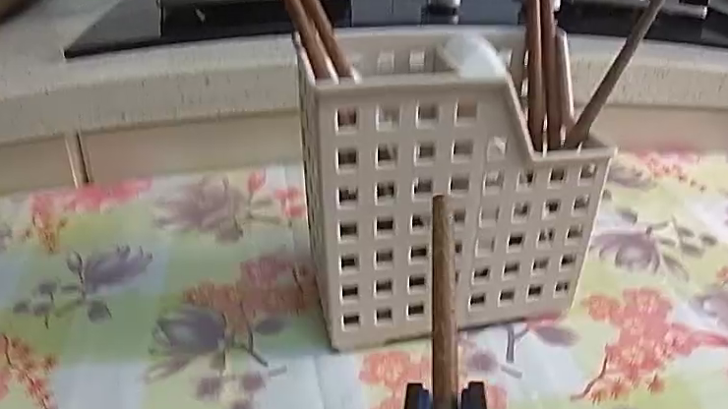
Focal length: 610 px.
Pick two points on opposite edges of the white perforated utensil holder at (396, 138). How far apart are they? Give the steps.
Physical size ≈ 16.0 cm
Edges: (440, 30), (479, 324)
Apparent size = √((479 − 440)² + (324 − 30)²) = 297 px
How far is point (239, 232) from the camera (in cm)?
39.8
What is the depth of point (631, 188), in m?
0.49
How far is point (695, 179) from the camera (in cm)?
51.7
